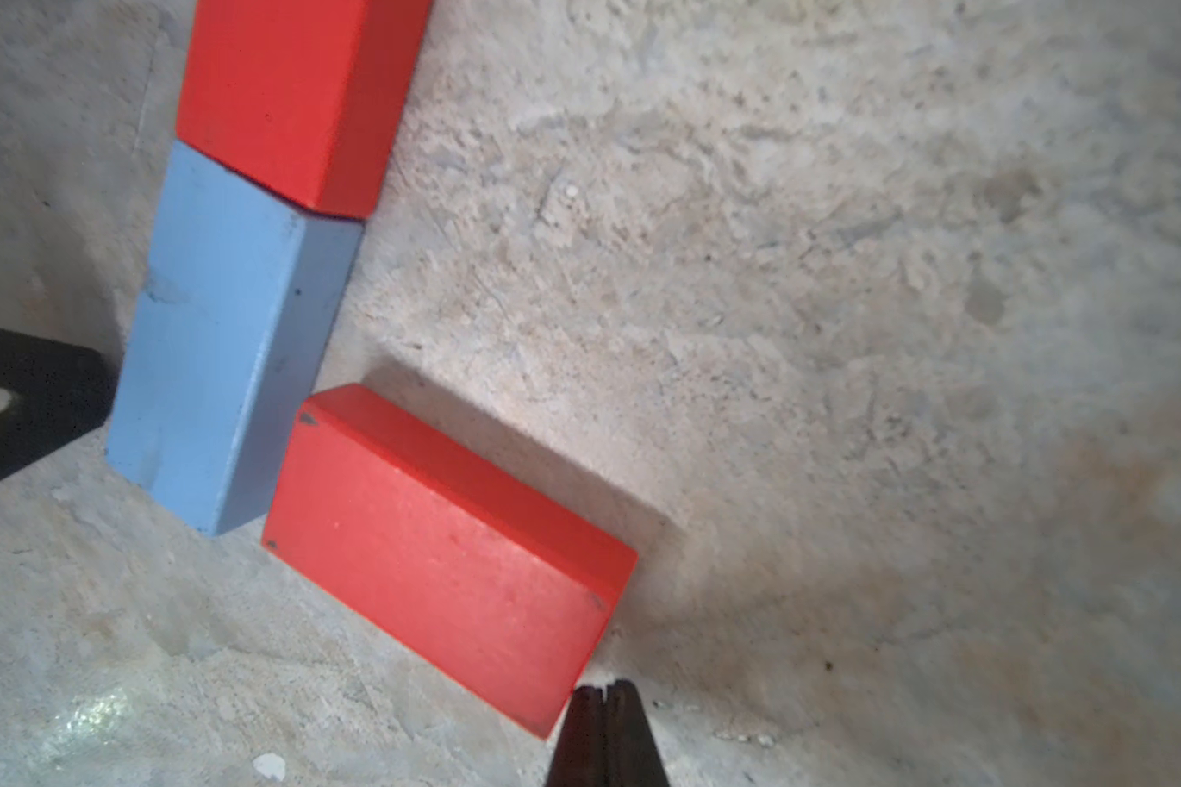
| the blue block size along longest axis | 6 cm |
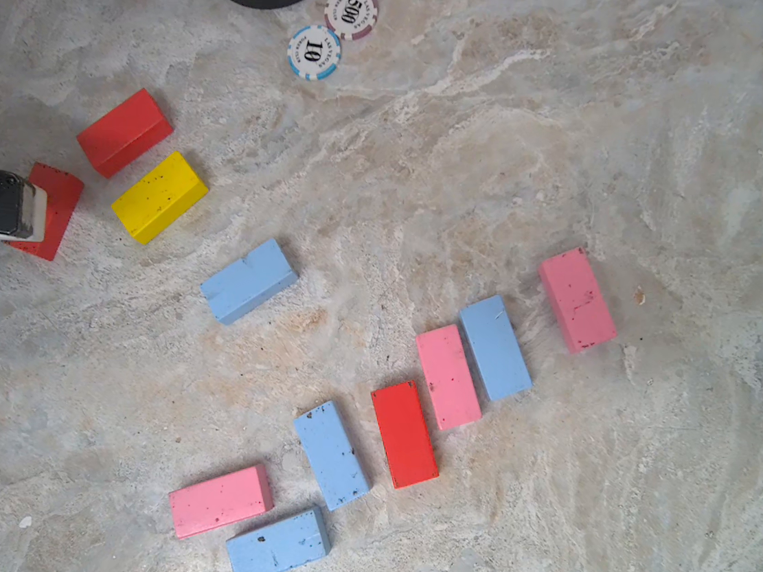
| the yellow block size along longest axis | 6 cm |
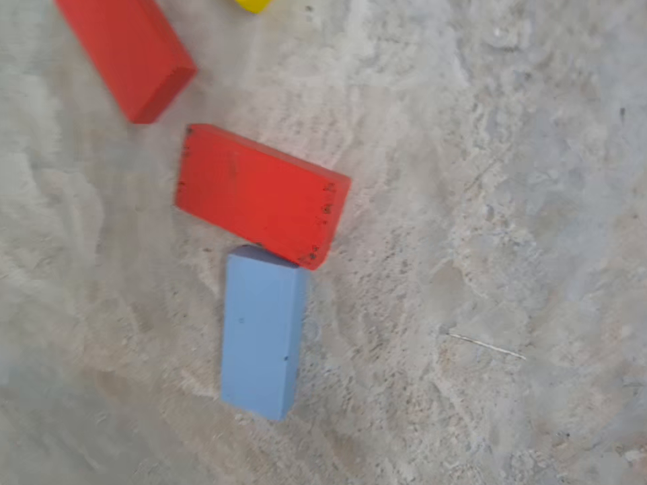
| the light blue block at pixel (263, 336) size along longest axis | 6 cm |
